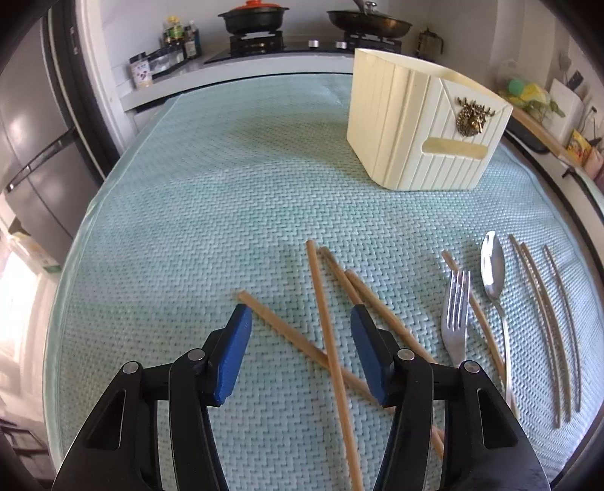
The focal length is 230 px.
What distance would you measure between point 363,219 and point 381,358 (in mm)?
139

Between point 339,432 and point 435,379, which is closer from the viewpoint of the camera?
point 435,379

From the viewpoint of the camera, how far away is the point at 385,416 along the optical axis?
0.11 m

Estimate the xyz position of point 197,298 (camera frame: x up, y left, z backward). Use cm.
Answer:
(-3.5, 7.4, -15.6)

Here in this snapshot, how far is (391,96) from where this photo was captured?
0.487ft

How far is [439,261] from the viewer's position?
16.9 centimetres

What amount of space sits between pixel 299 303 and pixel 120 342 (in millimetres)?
146

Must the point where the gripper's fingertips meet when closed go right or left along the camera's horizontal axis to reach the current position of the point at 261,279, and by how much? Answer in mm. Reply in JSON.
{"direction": "left", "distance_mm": 27}

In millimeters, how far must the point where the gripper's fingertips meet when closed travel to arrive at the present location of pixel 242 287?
52

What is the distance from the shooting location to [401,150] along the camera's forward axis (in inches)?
7.00

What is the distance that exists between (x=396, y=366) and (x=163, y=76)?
834 mm

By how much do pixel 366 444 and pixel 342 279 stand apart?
0.11 meters

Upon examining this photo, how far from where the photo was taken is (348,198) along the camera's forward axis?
0.691ft

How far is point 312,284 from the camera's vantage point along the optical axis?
162 millimetres

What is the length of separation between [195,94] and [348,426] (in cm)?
64.0

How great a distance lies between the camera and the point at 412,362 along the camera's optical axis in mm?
70

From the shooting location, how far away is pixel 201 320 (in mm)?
147

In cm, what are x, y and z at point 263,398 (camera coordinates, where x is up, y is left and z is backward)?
(-8.9, 2.2, -11.8)

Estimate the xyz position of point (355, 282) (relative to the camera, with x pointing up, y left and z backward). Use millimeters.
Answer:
(-22, -39, -159)

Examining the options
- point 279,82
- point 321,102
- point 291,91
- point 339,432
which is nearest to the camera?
point 339,432

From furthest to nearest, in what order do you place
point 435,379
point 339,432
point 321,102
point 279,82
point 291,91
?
point 279,82 → point 291,91 → point 321,102 → point 339,432 → point 435,379

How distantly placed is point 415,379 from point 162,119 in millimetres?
534

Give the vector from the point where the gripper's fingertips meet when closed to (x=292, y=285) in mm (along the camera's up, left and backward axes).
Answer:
(10, 5, -31)

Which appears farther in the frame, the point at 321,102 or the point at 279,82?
the point at 279,82

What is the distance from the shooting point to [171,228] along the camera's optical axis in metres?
0.19

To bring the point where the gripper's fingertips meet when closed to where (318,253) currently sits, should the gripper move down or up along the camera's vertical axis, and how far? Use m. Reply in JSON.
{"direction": "up", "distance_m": 0.032}

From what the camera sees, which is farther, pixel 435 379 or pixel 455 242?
pixel 455 242
